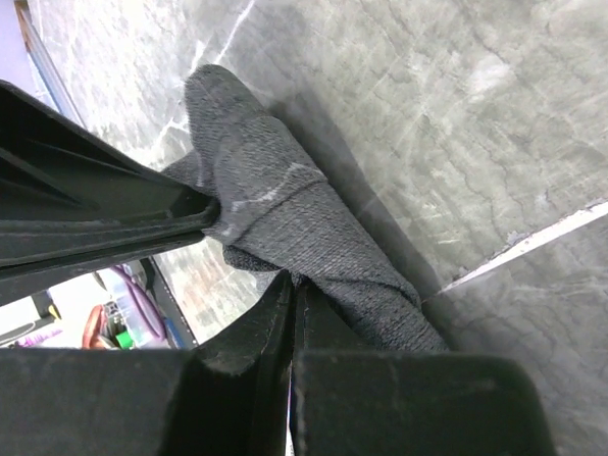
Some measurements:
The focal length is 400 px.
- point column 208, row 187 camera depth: 14.0 cm
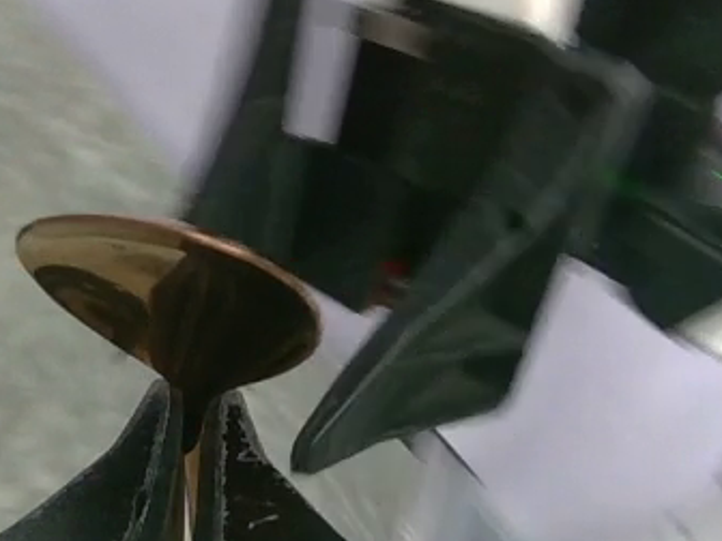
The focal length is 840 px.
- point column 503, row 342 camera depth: 23.8 cm
